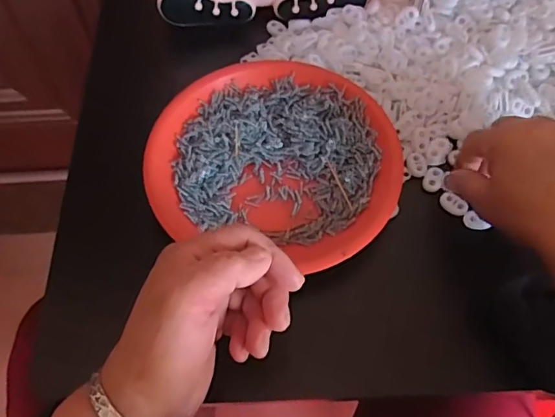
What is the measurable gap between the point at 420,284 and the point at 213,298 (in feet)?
0.71

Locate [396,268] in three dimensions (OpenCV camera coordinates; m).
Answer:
(0.098, 0.049, 0.409)

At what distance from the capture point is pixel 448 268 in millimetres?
399

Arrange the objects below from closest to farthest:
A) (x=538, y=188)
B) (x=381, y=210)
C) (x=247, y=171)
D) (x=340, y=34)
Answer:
(x=538, y=188), (x=381, y=210), (x=247, y=171), (x=340, y=34)

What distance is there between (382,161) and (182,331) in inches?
8.77

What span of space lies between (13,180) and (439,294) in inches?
56.85

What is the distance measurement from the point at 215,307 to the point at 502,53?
0.33 metres

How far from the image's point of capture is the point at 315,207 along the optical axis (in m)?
0.39

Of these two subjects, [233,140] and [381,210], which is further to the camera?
[233,140]

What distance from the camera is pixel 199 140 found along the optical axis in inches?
16.04

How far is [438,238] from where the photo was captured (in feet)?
1.32

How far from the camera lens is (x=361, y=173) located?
0.39 m

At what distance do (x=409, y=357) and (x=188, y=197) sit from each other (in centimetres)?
21.1

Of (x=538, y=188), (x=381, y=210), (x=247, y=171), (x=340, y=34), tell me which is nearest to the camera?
(x=538, y=188)

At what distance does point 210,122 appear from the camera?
16.30 inches

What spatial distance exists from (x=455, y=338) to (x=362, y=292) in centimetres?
7.8

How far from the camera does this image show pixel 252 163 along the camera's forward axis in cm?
40.7

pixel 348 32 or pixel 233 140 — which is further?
pixel 348 32

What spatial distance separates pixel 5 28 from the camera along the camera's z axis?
89.7 cm

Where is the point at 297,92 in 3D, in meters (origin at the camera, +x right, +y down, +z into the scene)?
(0.018, -0.100, 0.429)

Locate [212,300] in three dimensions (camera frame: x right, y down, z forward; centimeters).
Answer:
(-3.2, 4.5, 24.6)

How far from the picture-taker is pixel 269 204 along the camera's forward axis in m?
0.40

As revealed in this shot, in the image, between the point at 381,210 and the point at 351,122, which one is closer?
the point at 381,210
